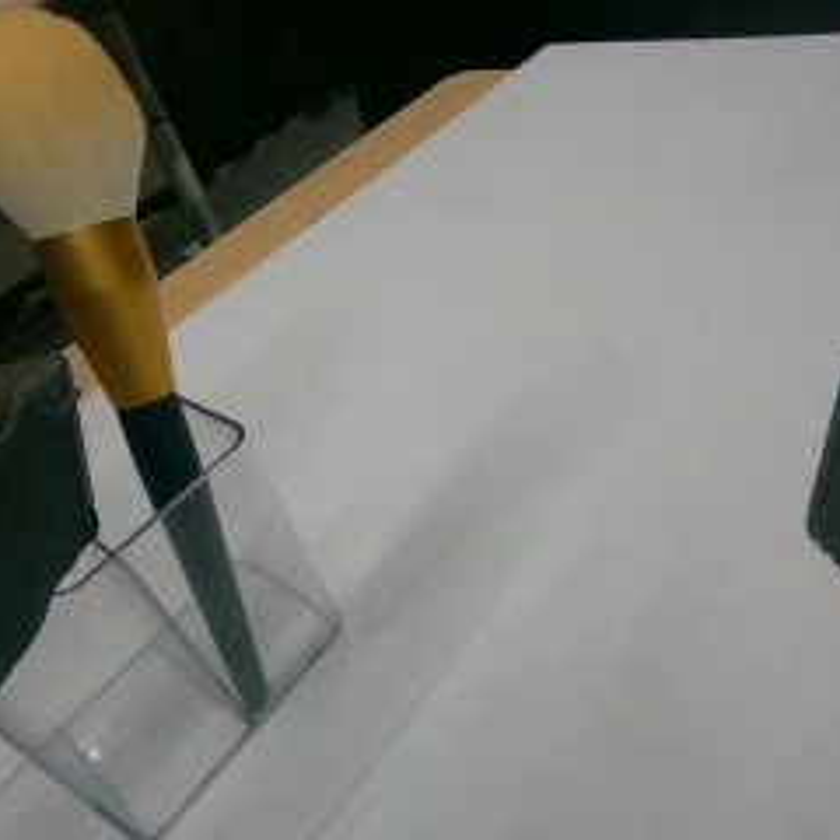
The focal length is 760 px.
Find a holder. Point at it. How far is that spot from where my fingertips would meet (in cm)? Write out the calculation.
Where the fingertips would meet: pixel (429, 387), depth ~ 10.8 cm
Holder: pixel (120, 708), depth ~ 18.5 cm
Forward = object depth - fingertip depth = 18.5 - 10.8 = 7.7 cm
Right of the fingertips ~ -7.2 cm
Down from the fingertips ~ 7.5 cm
Total distance = sqrt(forward**2 + right**2 + down**2) = sqrt(7.7**2 + (-7.2)**2 + 7.5**2) = 12.9 cm
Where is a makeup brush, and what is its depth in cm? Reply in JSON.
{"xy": [36, 96], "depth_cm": 16.4}
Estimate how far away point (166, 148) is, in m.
1.764
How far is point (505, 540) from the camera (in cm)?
25.4
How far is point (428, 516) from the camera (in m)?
0.271
